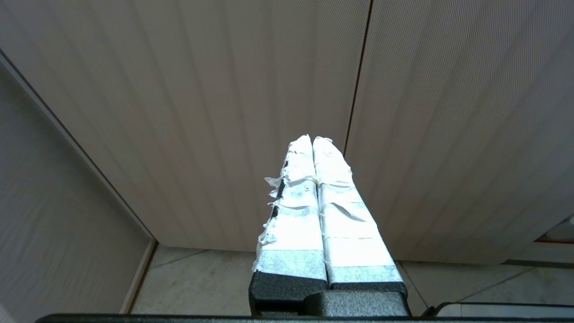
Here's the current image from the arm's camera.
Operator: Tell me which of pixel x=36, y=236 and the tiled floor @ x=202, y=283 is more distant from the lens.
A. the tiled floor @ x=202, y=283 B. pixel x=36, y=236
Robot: A.
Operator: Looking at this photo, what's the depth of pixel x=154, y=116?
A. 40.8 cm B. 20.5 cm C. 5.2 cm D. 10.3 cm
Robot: A.
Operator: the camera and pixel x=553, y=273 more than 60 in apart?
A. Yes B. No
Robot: B.
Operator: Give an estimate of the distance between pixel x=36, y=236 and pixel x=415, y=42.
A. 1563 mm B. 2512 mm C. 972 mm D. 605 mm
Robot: D.
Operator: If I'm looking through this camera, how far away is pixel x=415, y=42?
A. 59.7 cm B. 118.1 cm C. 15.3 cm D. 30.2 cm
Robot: D.
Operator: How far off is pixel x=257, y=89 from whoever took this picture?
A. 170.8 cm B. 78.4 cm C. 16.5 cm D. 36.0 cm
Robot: D.
